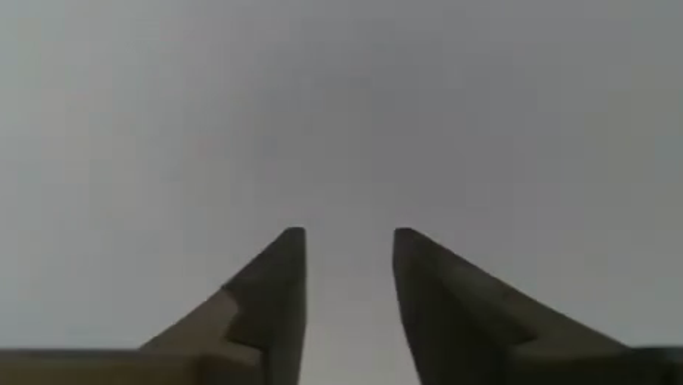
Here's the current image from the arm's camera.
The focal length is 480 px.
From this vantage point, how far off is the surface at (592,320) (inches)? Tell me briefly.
The surface at (592,320) sits about 5.7 inches away.
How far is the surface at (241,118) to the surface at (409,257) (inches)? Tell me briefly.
Around 2.2 inches.
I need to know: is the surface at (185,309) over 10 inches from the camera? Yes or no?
no
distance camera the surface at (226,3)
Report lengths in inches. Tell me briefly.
Roughly 4.3 inches from the viewpoint.
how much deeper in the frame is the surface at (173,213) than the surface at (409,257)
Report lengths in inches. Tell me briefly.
That's about 1.3 inches.
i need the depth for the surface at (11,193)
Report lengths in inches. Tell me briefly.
I'd estimate 4.9 inches.
